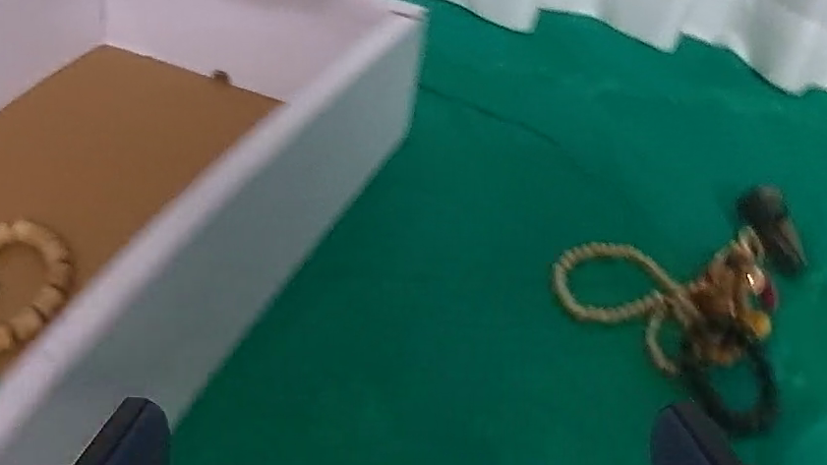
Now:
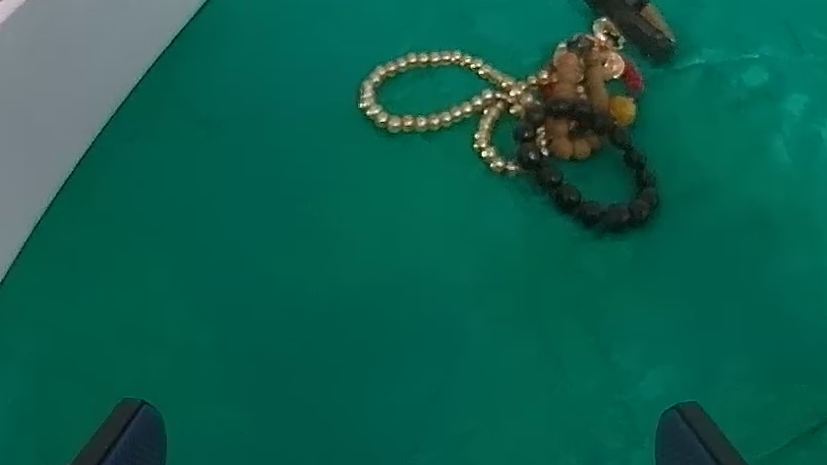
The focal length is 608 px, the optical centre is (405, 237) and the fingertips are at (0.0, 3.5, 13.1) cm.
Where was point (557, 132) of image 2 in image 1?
[709, 341]
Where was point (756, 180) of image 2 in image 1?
out of view
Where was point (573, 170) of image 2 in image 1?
[718, 376]
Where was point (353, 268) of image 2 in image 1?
[544, 443]
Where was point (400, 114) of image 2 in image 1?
[585, 302]
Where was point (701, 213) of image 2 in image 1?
[809, 424]
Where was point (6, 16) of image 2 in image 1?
[282, 138]
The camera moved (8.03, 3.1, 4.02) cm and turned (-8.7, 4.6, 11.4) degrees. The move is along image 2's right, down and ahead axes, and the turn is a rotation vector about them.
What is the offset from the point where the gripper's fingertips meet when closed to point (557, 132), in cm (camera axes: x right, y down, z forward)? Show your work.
Match in image 1: (709, 341)
Lens distortion: too large to triangulate
Depth ≈ 29.8 cm
Right of the camera ≈ 7.7 cm
Down from the camera ≈ -5.3 cm
Offset = (right, down, depth) − fingertips = (7.7, -5.3, 29.8) − (0.0, 3.5, 13.1) = (7.7, -8.8, 16.7) cm
Between the fingers? no
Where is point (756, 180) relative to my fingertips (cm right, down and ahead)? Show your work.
Match in image 1: out of view, so can't triangulate
Depth ≈ 29.9 cm
Right of the camera ≈ 19.7 cm
Down from the camera ≈ -3.2 cm
Offset = (right, down, depth) − fingertips = (19.7, -3.2, 29.9) − (0.0, 3.5, 13.1) = (19.7, -6.7, 16.8) cm
Between the fingers? no
